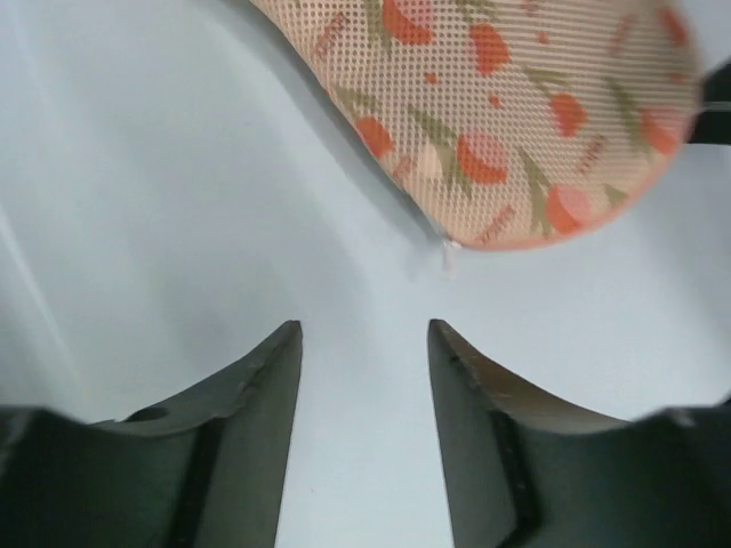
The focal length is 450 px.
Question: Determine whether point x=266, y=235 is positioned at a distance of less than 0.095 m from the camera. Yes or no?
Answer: no

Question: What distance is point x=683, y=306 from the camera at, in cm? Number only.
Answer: 28.8

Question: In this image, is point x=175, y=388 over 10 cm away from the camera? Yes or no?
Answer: yes

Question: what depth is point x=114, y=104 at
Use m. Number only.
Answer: 0.206

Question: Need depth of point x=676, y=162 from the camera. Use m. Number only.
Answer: 0.284

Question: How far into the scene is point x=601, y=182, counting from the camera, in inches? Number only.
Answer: 9.0

